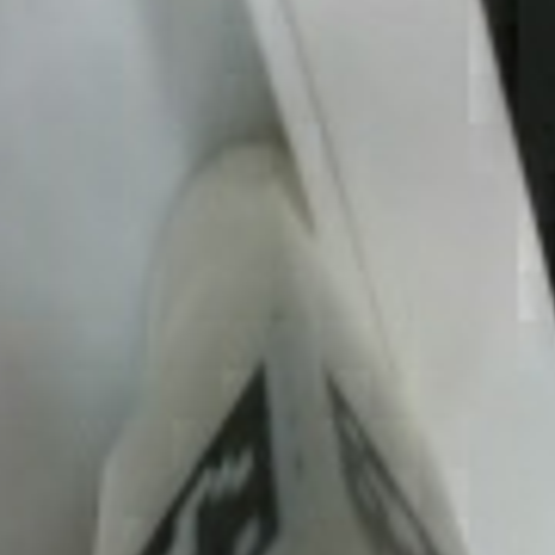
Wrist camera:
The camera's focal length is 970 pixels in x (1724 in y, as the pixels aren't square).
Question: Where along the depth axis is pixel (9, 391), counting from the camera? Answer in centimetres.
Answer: Approximately 15.1 cm.

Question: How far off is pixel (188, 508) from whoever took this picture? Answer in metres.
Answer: Approximately 0.097 m.

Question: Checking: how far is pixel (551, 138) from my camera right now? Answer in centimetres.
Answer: Approximately 15.3 cm.

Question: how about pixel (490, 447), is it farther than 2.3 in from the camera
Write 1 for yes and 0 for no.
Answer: 1

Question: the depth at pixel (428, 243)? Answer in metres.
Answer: Approximately 0.124 m.

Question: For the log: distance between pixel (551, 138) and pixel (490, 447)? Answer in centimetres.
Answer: Approximately 3.7 cm.

